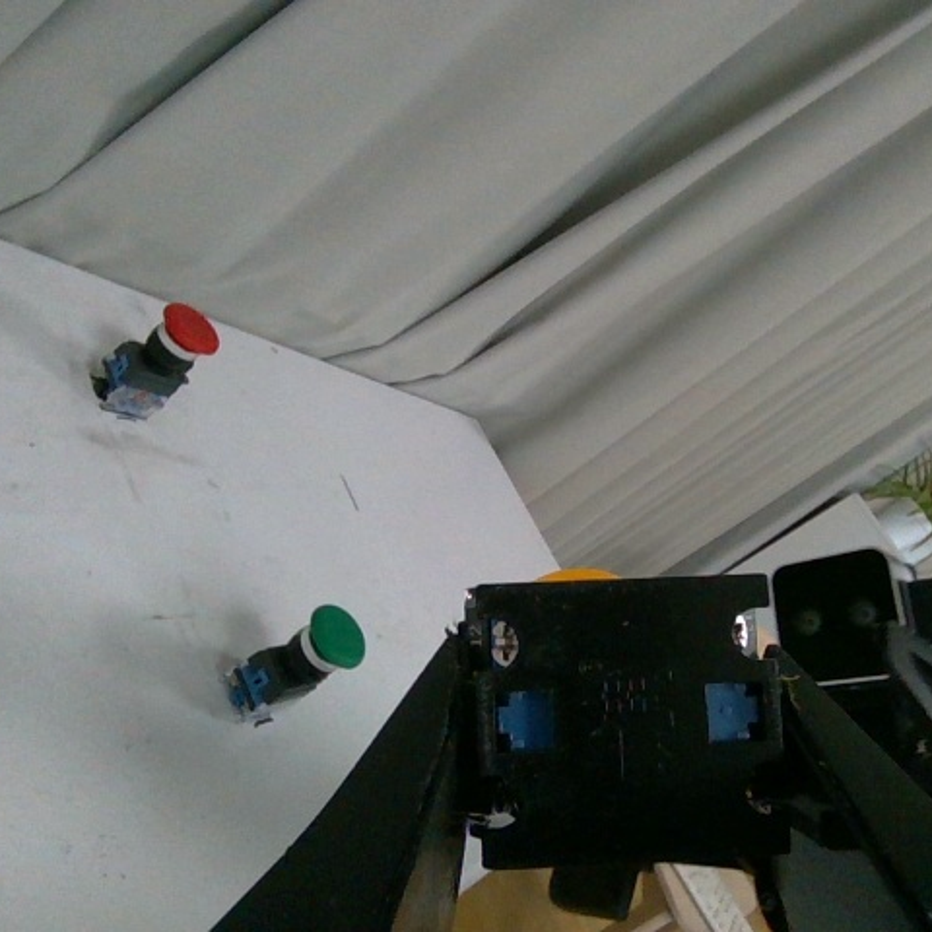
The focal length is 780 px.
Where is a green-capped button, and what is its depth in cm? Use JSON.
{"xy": [336, 639], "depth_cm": 43.0}
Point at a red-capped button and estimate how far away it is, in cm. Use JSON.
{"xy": [187, 325], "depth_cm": 47.4}
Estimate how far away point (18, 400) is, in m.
0.427
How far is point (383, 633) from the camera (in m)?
0.594
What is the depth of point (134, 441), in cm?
48.6
